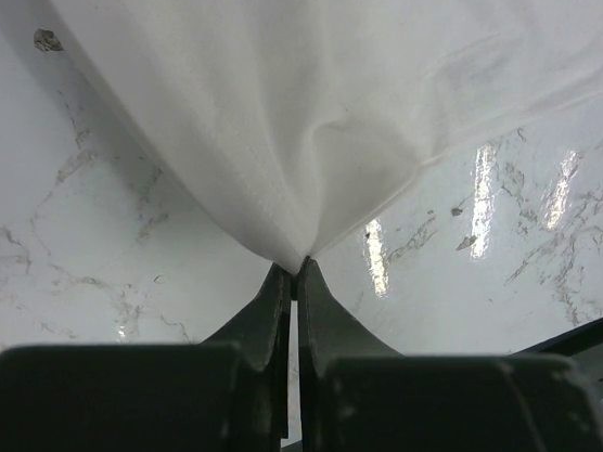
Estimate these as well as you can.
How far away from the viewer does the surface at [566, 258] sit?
It's 0.251 m away.

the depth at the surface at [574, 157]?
Somewhere near 0.198 m.

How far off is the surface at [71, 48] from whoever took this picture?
The camera is 0.112 m from the surface at [71, 48].

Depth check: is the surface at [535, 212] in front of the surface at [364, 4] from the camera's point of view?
no

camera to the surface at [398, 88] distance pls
The surface at [398, 88] sits about 0.148 m away.

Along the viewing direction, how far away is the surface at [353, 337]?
About 0.082 m from the camera.

